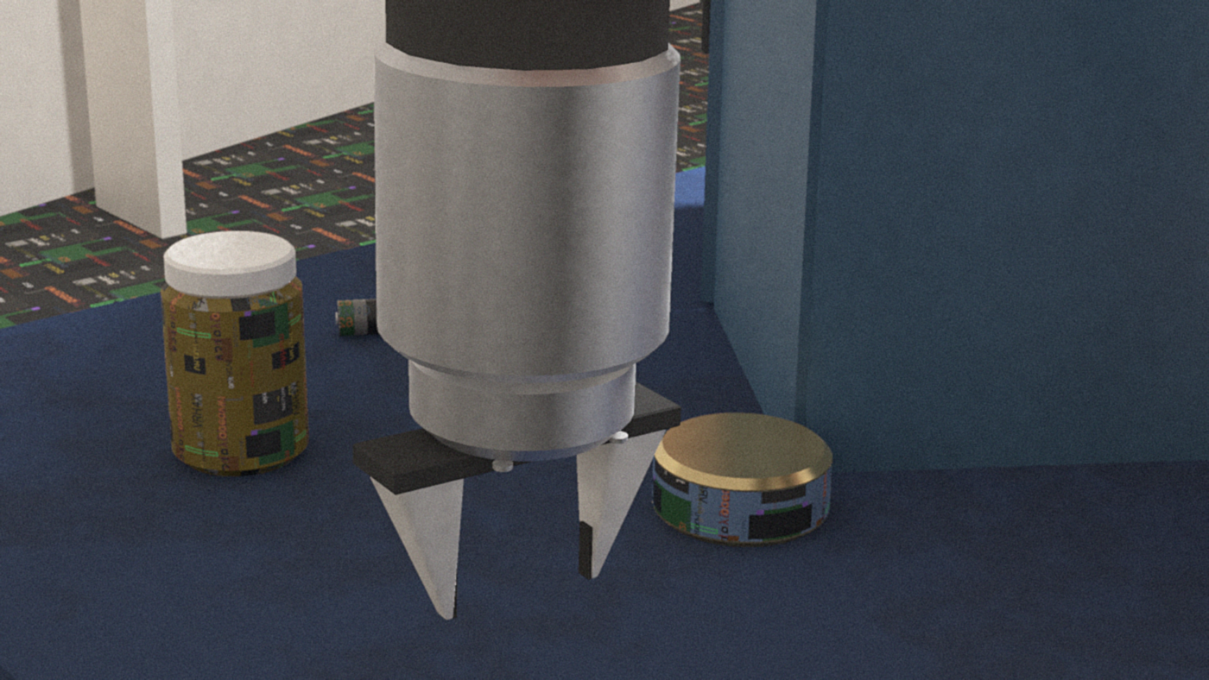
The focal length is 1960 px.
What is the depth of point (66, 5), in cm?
410.6
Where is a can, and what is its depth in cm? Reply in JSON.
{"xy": [742, 480], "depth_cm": 89.5}
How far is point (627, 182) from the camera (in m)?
0.45
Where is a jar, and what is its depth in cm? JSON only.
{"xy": [235, 353], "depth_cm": 94.3}
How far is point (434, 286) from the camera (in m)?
0.45
